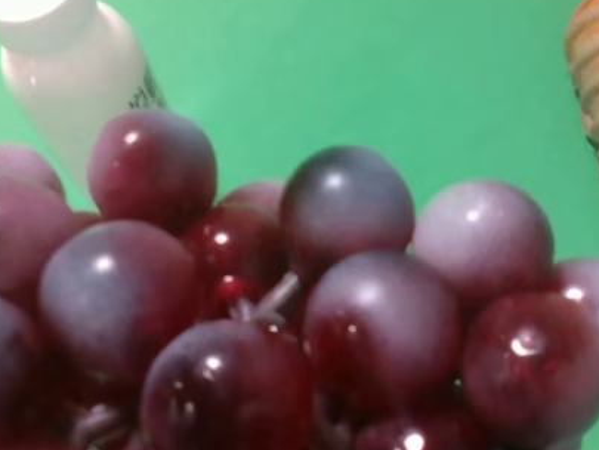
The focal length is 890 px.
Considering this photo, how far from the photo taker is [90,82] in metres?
0.331

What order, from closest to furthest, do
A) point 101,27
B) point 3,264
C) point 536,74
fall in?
point 3,264 → point 101,27 → point 536,74

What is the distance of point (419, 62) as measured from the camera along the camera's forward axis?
0.457m

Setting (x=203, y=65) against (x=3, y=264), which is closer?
(x=3, y=264)

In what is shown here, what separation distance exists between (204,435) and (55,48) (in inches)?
9.81

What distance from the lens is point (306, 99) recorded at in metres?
0.453

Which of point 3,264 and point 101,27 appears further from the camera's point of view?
point 101,27

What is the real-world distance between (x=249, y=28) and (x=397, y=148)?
0.353 feet

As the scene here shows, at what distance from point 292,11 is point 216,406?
0.408 meters

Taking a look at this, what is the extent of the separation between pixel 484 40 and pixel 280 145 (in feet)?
0.394

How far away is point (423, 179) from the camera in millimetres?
425

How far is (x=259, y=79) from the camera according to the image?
1.512 feet

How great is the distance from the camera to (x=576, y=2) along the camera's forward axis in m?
0.465

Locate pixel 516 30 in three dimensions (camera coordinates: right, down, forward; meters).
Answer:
(0.112, -0.101, 0.461)

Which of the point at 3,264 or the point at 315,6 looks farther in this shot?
the point at 315,6

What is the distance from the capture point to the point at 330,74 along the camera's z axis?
18.03 inches

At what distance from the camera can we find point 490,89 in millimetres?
446

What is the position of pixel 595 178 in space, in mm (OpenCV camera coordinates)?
(140, -22, 417)

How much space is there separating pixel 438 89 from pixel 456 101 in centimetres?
1.1

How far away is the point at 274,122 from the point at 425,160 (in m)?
0.078

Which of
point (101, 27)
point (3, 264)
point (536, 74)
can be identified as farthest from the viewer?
point (536, 74)

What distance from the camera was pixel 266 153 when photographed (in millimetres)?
440

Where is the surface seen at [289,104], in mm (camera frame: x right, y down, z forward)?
(-5, -61, 452)
